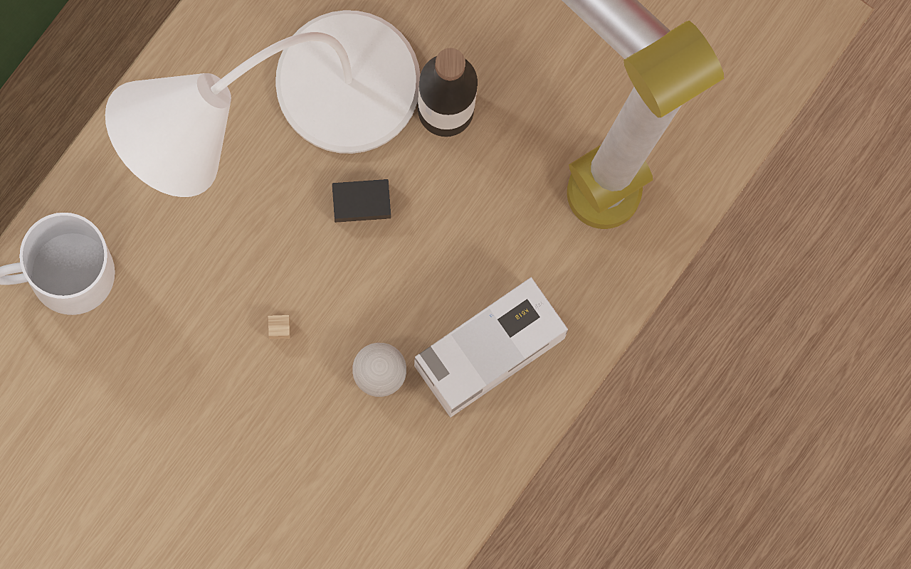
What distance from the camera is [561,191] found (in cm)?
386.7

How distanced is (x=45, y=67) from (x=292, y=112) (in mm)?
951

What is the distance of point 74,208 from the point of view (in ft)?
12.639

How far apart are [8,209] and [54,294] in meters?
0.996

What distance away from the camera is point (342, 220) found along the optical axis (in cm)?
384.5

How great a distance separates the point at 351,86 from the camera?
386.1 cm

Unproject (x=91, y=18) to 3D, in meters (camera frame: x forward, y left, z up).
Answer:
(4.741, 0.474, 0.347)

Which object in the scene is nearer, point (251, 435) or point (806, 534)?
point (251, 435)

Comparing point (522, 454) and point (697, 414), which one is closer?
point (522, 454)

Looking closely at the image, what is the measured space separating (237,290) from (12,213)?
3.042 feet

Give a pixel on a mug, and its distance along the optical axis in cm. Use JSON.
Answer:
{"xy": [64, 264], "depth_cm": 383.9}

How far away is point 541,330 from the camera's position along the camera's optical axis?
3769mm

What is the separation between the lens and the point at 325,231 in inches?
151.75

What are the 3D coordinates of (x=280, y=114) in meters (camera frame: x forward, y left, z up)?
(3.873, 0.187, 0.180)

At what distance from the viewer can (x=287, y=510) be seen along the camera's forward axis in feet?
12.492

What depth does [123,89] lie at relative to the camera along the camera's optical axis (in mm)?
3560

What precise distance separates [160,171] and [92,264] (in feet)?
1.120

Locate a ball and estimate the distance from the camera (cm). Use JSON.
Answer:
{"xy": [379, 369], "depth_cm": 377.6}

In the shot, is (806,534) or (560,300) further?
(806,534)
